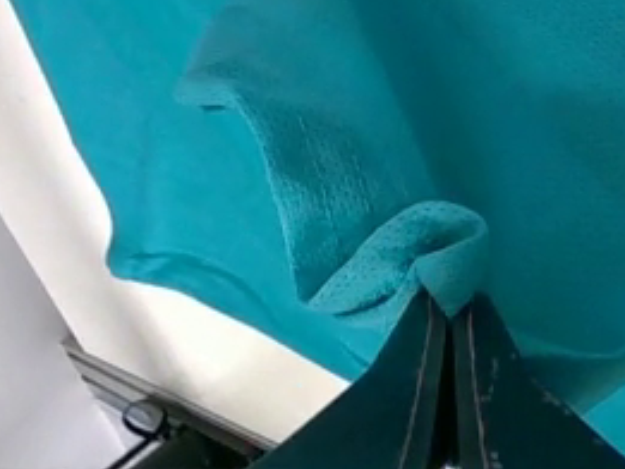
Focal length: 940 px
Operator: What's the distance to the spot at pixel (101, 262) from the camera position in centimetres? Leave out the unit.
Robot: 72.4
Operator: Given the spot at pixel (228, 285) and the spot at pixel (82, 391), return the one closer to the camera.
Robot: spot at pixel (228, 285)
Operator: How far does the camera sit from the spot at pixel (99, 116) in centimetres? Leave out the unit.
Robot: 54.7
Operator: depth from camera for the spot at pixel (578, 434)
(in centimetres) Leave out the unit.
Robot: 8.6
